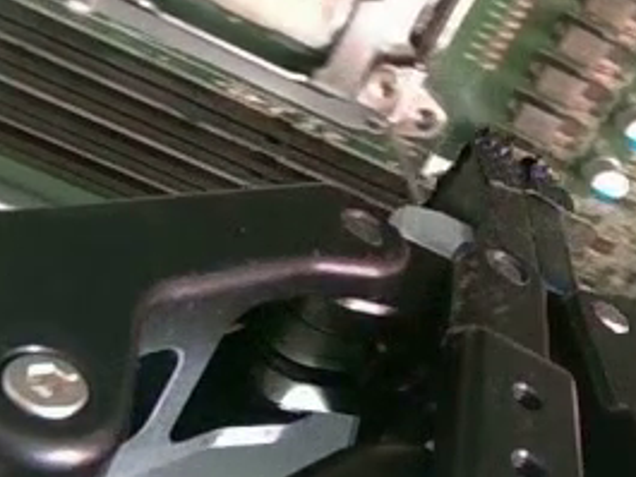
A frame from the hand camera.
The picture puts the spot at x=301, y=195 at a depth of 11 cm.
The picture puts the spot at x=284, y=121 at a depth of 23 cm.
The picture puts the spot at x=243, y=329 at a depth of 11 cm.
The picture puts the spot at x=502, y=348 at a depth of 10 cm.
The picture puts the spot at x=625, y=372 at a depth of 11 cm.
